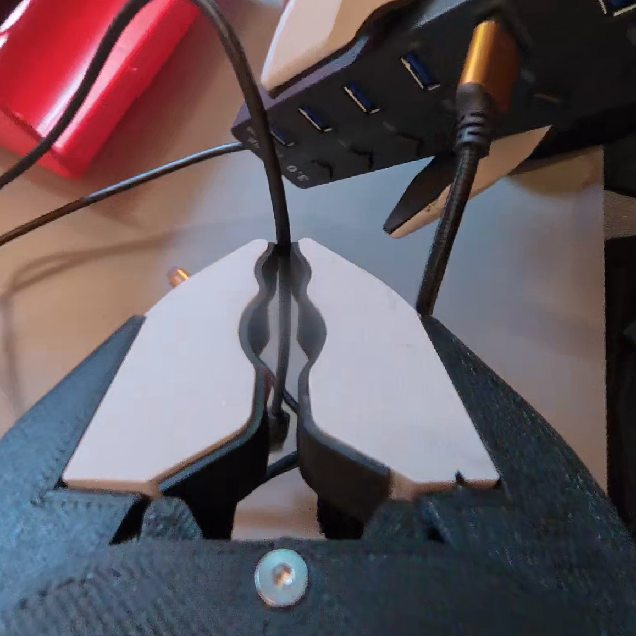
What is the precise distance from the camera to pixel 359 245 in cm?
27.9

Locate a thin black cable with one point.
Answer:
[244,68]

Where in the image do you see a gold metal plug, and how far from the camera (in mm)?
(486, 67), 92 mm

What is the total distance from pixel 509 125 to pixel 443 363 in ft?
0.272

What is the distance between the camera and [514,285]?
0.979ft

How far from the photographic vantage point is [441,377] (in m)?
0.084

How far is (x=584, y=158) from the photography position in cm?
32.7

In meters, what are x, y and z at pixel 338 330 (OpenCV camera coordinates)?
(0.004, 0.002, 0.093)

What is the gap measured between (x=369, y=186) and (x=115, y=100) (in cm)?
15.9

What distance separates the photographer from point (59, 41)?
0.255m

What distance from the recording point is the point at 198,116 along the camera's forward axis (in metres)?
0.269

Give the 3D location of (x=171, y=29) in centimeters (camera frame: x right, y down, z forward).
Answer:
(-8.4, -16.6, 23.2)

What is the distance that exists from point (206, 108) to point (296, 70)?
187 millimetres

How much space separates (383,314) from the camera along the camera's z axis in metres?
0.098

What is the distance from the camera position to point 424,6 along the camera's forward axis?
10.8 cm

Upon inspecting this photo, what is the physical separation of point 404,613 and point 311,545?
0.039 ft
